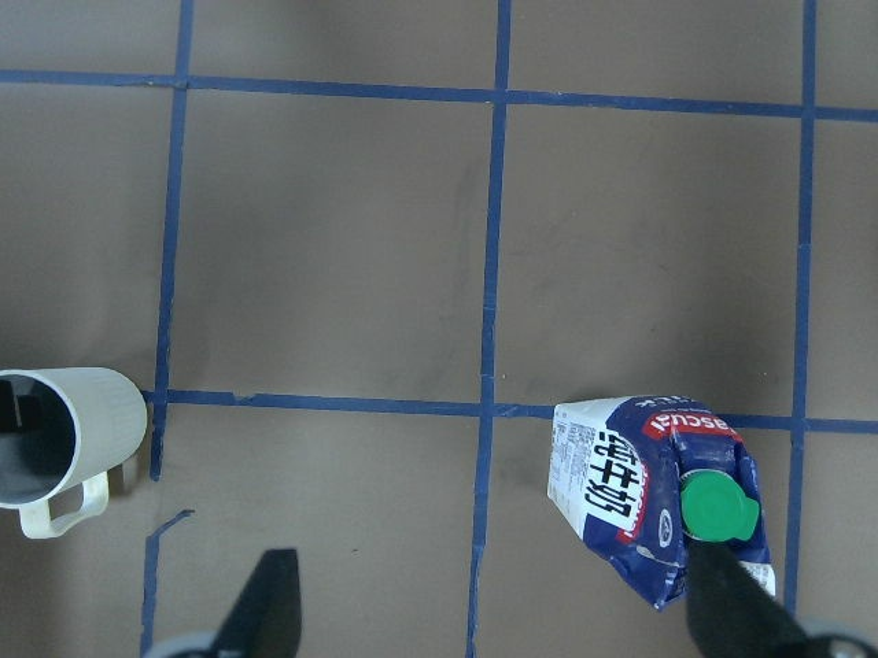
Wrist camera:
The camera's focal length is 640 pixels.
| L/R of the cup at <59, 448> w.r.t. gripper | left |
| forward distance from fingertips along the gripper's pointing direction to the cup at <59, 448> | 11.7 inches |
